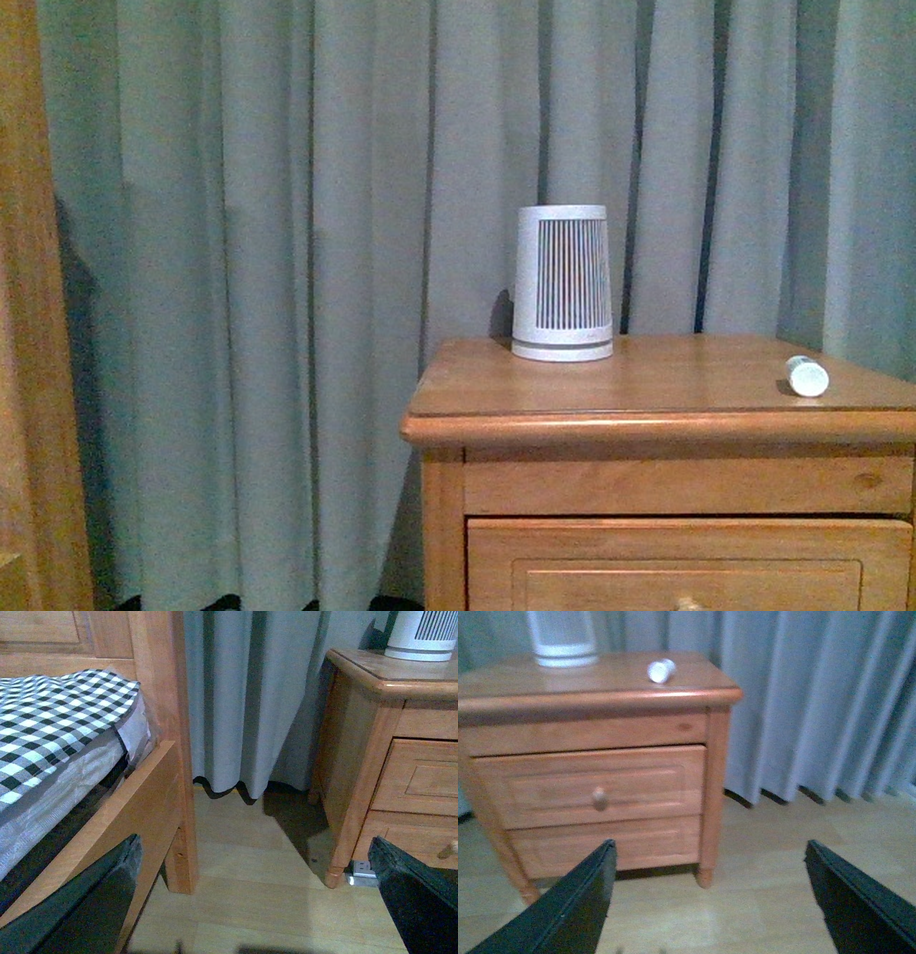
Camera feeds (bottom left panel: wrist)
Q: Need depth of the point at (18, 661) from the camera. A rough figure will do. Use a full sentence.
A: From the lens, the point at (18, 661) is about 43 cm away.
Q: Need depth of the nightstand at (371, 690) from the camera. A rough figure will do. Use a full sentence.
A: From the lens, the nightstand at (371, 690) is about 43 cm away.
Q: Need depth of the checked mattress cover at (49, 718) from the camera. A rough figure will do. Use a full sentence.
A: From the lens, the checked mattress cover at (49, 718) is about 28 cm away.
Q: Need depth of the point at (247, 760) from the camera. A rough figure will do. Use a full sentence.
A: From the lens, the point at (247, 760) is about 94 cm away.
